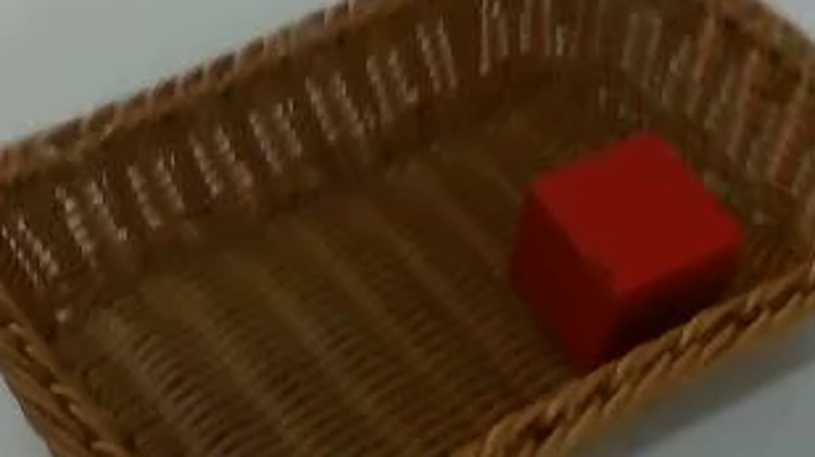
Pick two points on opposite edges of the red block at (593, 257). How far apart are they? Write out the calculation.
Actual size ≈ 6.8 cm
Edge pixels: (523, 297), (710, 193)
Size in pixels = sqrt((710 - 523)^2 + (297 - 193)^2) = 214 px
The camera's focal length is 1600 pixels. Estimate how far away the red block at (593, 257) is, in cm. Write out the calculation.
Depth = focal length * actual size / size in pixels = 1600 * 6.8 / 214 = 50.8 cm
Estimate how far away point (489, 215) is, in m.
0.568
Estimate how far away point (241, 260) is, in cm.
55.7
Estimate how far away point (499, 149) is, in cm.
58.9
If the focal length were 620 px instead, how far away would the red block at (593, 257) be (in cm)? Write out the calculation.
Depth = focal length * actual size / size in pixels = 620 * 6.8 / 214 = 19.7 cm
